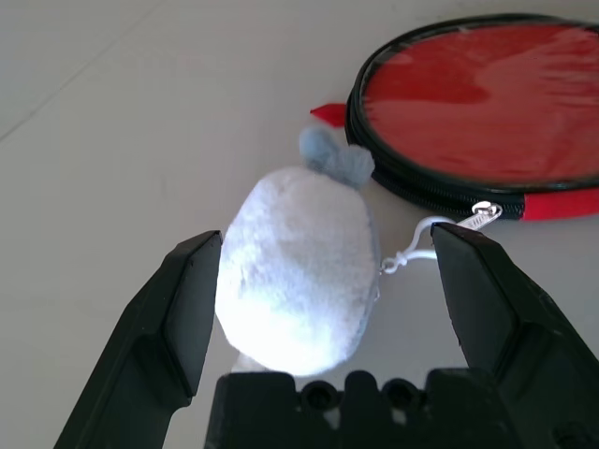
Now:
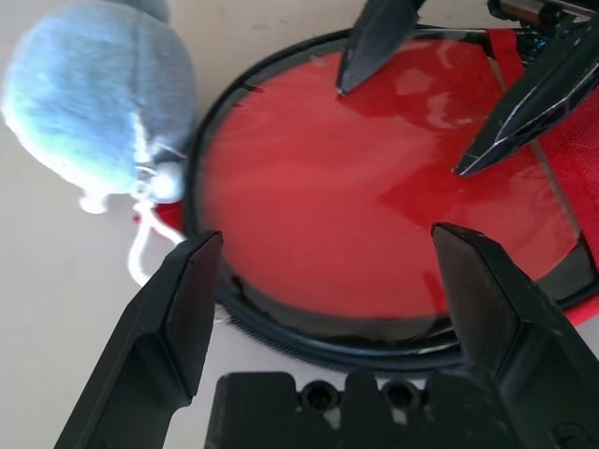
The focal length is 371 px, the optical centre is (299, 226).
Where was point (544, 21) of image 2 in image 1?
out of view
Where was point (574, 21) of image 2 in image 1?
out of view
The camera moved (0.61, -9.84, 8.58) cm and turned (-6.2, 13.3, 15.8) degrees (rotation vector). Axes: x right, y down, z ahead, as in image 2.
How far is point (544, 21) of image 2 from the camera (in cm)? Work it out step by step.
Match in image 1: out of view, so can't triangulate
Estimated depth ≈ 15.7 cm
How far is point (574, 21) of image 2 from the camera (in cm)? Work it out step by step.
Match in image 1: out of view, so can't triangulate
Estimated depth ≈ 14.5 cm
